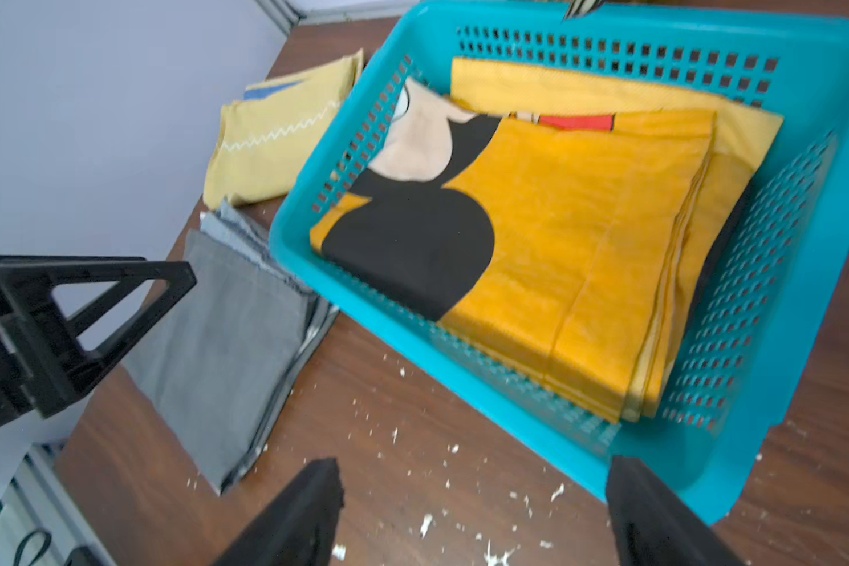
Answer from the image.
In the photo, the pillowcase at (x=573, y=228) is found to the right of the gripper.
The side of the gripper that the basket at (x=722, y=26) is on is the right.
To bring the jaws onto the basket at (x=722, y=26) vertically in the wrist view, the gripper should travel ten centimetres up.
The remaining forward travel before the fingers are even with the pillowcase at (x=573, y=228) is twenty centimetres.
